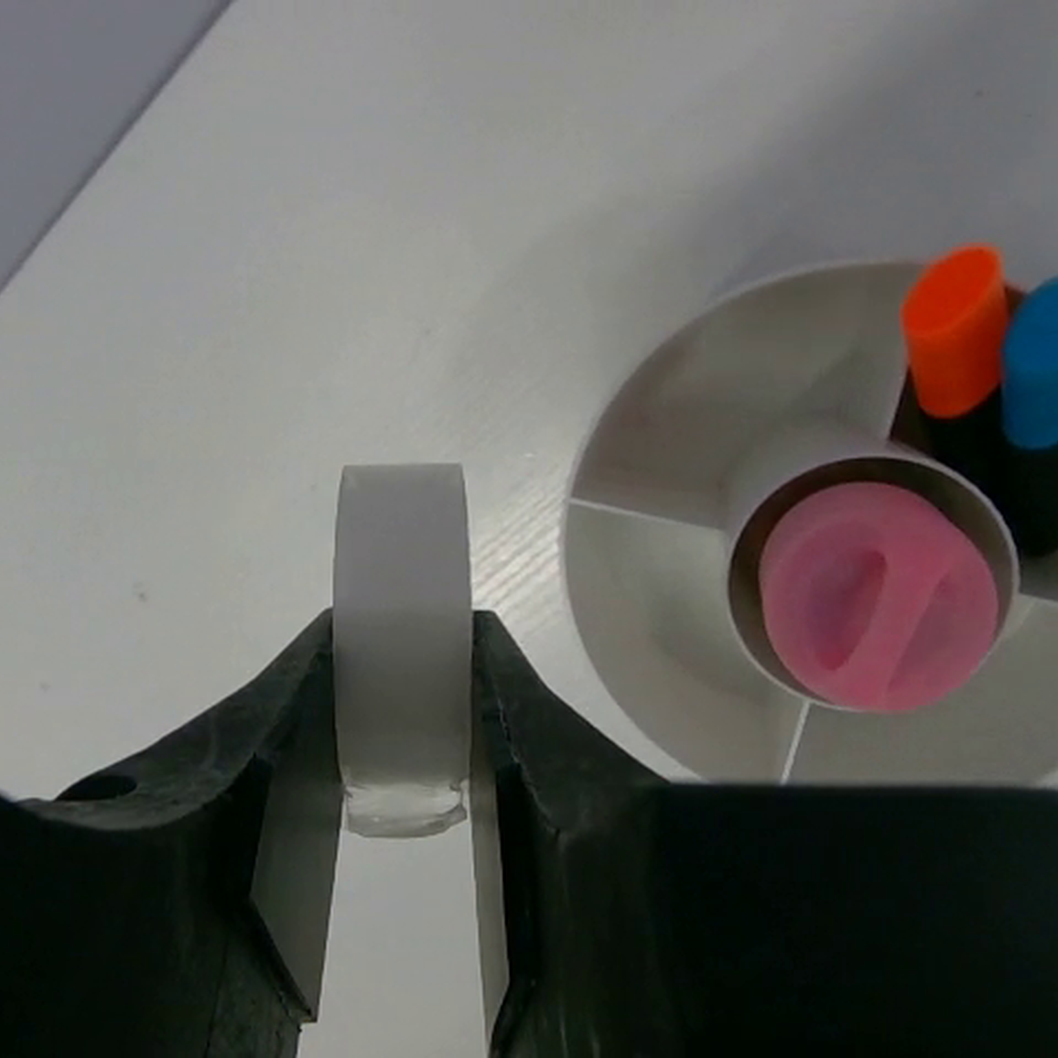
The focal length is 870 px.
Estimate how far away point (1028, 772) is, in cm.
22.1
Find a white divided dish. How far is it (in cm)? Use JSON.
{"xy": [799, 351], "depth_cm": 23.5}
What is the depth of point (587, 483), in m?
0.236
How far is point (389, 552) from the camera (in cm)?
13.5
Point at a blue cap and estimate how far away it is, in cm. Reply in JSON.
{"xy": [1052, 340], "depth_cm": 18.2}
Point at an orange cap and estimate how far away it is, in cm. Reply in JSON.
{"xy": [955, 307], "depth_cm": 19.1}
